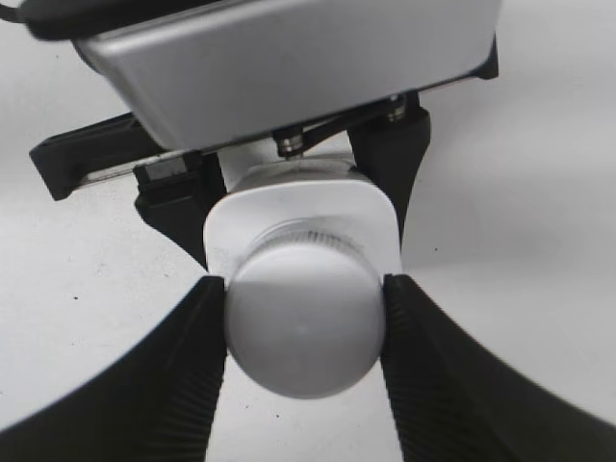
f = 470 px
Measured at the fingertips, my distance to the white cap located at 303,320 is 0.010 m.
